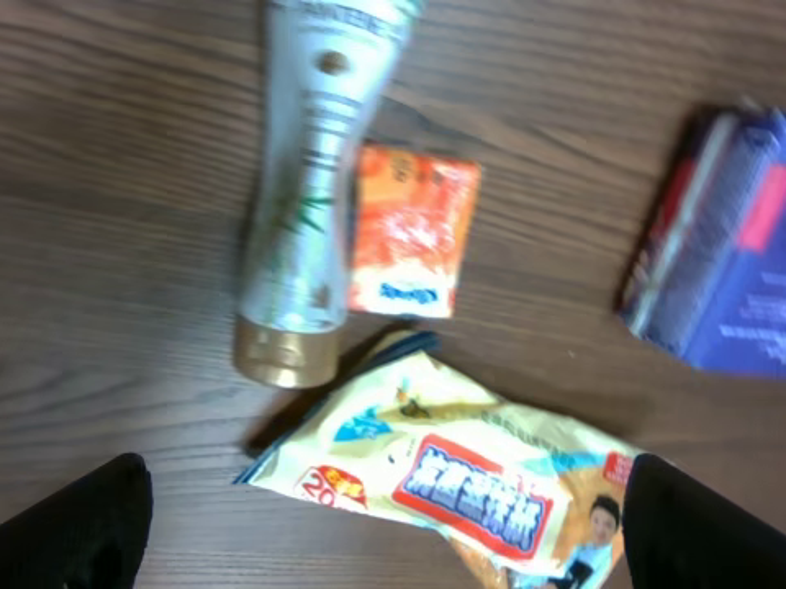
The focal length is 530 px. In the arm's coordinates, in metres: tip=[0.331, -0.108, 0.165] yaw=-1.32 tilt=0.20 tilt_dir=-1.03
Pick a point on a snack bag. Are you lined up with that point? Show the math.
Snack bag: pixel (418, 188)
Going straight down, the gripper lands at: (316, 263)
Gap right in the image ≈ 0.046 m
Gap up in the image ≈ 0.022 m
Image right, in the arm's axes = (cos(yaw), sin(yaw)) = (cos(-1.32), sin(-1.32)) = (0.248, -0.969)
Image up, in the arm's axes = (-sin(yaw), cos(yaw)) = (0.969, 0.248)
Move = gap right × image right + gap up × image up = 0.046 × (0.248, -0.969) + 0.022 × (0.969, 0.248) = (0.033, -0.039) m
New position = tip + move = (0.331, -0.108) + (0.033, -0.039) = (0.364, -0.147) m
Length of the move = √(0.033² + (-0.039)²) = 0.051 m
Lined up (within 0.02 m)? 0.051 ≥ 0.02, so no
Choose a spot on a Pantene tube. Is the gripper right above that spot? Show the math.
Pantene tube: pixel (334, 40)
Going straight down, the gripper lands at: (316, 263)
Gap right in the image ≈ 0.010 m
Gap up in the image ≈ 0.078 m
Image right, in the arm's axes = (cos(yaw), sin(yaw)) = (cos(-1.32), sin(-1.32)) = (0.248, -0.969)
Image up, in the arm's axes = (-sin(yaw), cos(yaw)) = (0.969, 0.248)
Move = gap right × image right + gap up × image up = 0.010 × (0.248, -0.969) + 0.078 × (0.969, 0.248) = (0.078, 0.010) m
New position = tip + move = (0.331, -0.108) + (0.078, 0.010) = (0.409, -0.098) m
Length of the move = √(0.078² + 0.010²) = 0.079 m
Lined up (within 0.02 m)? 0.079 ≥ 0.02, so no
